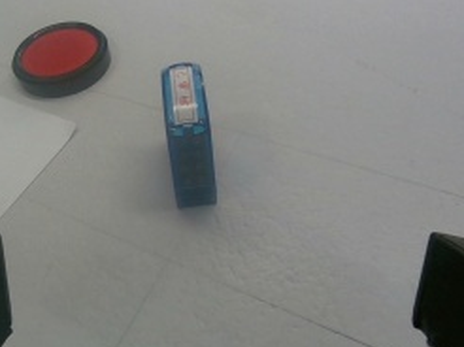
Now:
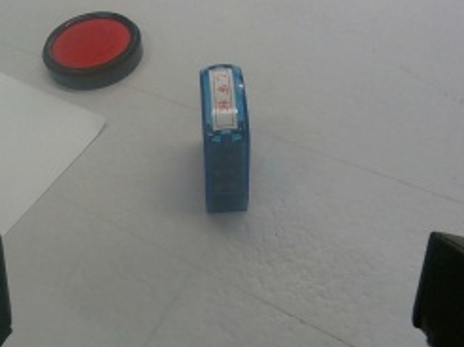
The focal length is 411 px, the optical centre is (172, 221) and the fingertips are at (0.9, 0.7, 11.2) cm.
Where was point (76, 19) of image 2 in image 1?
[43, 30]
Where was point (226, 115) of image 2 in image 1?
[187, 110]
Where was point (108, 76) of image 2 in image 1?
[77, 83]
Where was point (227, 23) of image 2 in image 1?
[191, 27]
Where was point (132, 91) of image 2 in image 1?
[102, 96]
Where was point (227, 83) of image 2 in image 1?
[187, 80]
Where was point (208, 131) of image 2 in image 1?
[170, 126]
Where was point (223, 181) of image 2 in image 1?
[191, 177]
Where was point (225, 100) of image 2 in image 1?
[185, 96]
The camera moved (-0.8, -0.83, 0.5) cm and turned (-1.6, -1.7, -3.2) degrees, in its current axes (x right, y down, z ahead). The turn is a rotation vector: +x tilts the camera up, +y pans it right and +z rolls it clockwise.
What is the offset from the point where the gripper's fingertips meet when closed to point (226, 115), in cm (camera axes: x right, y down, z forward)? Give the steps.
Same point in image 1: (187, 110)
Lens distortion: small
Without the rotation = (187, 110) rotated by (1.6, 1.7, 3.2) degrees = (206, 99)
Parallax in x = 206 - 226 = -20 px
Pixels from centre = 206 - 172 = 34 px
Depth = (focal length × move right - pixels from centre × move ahead) / parallax = (411 × (-0.8) - 34 × 0.5) / (-20) = (-328.8 - 17) / (-20) = -345.8 / (-20) = 17.3 cm
Right of the camera = (x - centre x) × depth / focal length = (226 - 172) × 17.3 / 411 = 2.3 cm
Down from the camera = (y - centre y) × depth / focal length = (115 - 221) × 17.3 / 411 = -4.5 cm
From the fingertips = (right, down, depth) - fingertips = (2.3, -4.5, 17.3) - (0.9, 0.7, 11.2) = (1.4, -5.2, 6.1) cm
Is that point where the fingertips would close? no
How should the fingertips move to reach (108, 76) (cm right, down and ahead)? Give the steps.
Same point in image 1: (77, 83)
Lens distortion: small
Without the rotation = (77, 83) rotated by (1.6, 1.7, 3.2) degrees = (97, 66)
Parallax in x = 97 - 108 = -11 px
Pixels from centre = 97 - 172 = -75 px
Depth = (focal length × move right - pixels from centre × move ahead) / parallax = (411 × (-0.8) - (-75) × 0.5) / (-11) = (-328.8 - (-37.5)) / (-11) = -291.3 / (-11) = 26.5 cm
Right of the camera = (x - centre x) × depth / focal length = (108 - 172) × 26.5 / 411 = -4.1 cm
Down from the camera = (y - centre y) × depth / focal length = (76 - 221) × 26.5 / 411 = -9.3 cm
From the fingertips = (right, down, depth) - fingertips = (-4.1, -9.3, 26.5) - (0.9, 0.7, 11.2) = (-5.0, -10.0, 15.3) cm
Is that point where the fingertips would close? no
